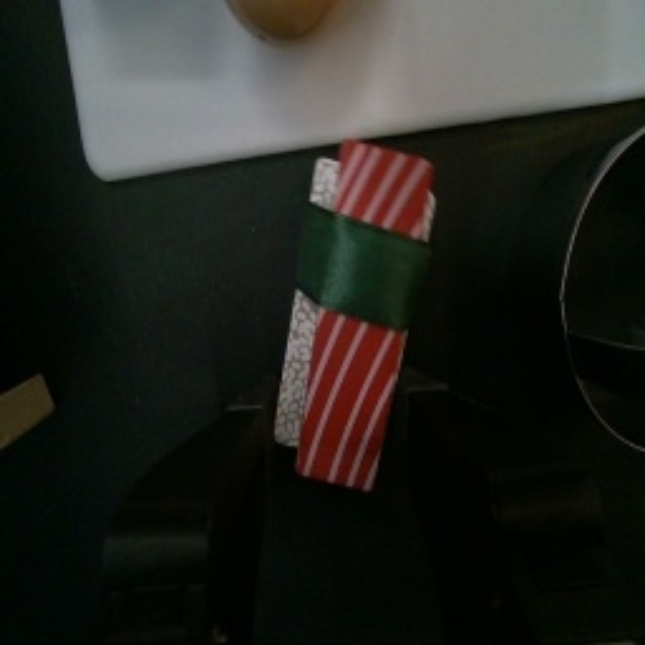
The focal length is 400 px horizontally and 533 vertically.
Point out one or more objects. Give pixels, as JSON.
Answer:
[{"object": "salmon sushi", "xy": [351, 306]}, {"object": "white board", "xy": [379, 104]}]

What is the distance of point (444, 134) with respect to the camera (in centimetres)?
13.3
